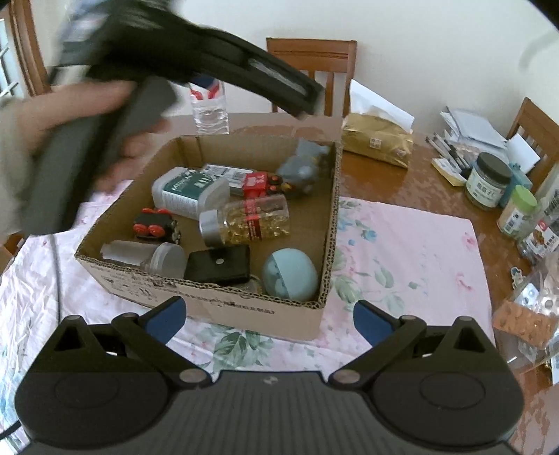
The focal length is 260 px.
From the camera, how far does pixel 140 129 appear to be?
0.139m

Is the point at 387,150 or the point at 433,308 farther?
the point at 387,150

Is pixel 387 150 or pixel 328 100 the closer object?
pixel 387 150

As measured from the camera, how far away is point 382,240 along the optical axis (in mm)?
305

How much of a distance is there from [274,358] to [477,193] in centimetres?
40.1

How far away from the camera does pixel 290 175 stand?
0.320 meters

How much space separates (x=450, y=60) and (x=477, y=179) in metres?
0.964

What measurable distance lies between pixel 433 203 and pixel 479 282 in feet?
0.490

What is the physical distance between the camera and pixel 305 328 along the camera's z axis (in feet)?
0.664

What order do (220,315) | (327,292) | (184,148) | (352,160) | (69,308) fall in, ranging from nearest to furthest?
(327,292) < (220,315) < (69,308) < (184,148) < (352,160)

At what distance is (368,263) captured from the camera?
0.284m

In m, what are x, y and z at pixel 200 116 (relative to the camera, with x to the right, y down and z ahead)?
(-0.127, -0.224, 0.422)

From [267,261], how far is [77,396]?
0.224 meters

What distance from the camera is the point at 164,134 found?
1.805ft

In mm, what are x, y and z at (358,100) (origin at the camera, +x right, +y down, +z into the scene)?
(154, -241, 388)

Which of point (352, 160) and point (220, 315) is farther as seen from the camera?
point (352, 160)

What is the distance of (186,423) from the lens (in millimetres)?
39

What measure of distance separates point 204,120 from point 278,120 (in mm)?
186

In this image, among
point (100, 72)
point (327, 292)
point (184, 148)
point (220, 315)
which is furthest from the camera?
point (184, 148)

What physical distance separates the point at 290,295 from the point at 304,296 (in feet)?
0.041

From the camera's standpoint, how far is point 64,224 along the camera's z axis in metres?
0.122

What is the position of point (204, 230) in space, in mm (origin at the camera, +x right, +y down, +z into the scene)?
(-68, -10, 261)

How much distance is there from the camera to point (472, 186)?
0.334 metres
